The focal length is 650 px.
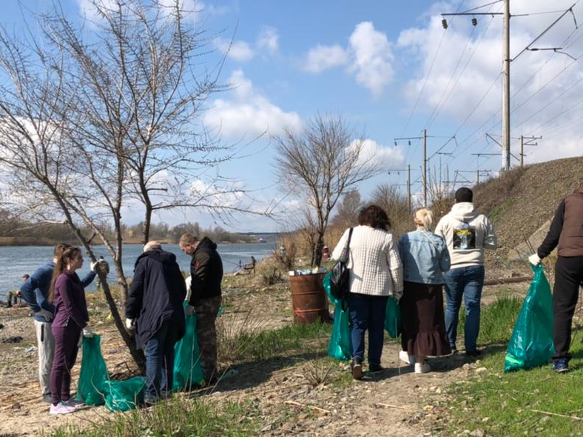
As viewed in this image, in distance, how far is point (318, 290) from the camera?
33.5ft

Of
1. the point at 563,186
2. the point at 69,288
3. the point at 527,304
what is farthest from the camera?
the point at 563,186

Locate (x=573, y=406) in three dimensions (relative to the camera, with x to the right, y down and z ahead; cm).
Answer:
(197, 131, 448)

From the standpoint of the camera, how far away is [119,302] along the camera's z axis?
1946 cm

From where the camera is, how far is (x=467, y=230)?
6665 mm

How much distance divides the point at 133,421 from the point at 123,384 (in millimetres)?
1272

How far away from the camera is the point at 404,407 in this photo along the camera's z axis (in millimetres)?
5468

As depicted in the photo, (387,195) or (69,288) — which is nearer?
(69,288)

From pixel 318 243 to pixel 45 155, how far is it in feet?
52.3

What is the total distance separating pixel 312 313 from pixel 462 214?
404cm

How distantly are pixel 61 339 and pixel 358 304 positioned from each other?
10.6 ft

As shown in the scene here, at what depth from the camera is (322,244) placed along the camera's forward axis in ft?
75.9

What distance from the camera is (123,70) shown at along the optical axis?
26.1ft

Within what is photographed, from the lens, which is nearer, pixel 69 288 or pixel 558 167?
pixel 69 288

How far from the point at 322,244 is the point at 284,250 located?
75.3 inches

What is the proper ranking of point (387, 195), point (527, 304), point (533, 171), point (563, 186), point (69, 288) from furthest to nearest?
point (387, 195), point (533, 171), point (563, 186), point (69, 288), point (527, 304)

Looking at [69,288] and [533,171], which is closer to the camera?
[69,288]

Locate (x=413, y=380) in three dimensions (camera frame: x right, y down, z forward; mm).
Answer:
(1193, 1577, 6289)

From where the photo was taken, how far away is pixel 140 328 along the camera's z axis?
21.7 feet

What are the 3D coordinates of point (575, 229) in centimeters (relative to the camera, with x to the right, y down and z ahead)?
(239, 9, 545)

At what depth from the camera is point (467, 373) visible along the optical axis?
6.28m

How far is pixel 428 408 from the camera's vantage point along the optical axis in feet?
17.4

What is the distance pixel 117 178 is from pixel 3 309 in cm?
1952
